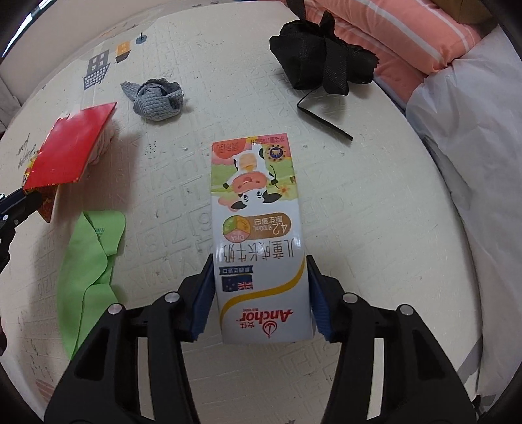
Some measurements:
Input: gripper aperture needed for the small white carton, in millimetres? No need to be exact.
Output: 45 mm
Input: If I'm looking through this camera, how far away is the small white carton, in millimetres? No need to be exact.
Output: 97 mm
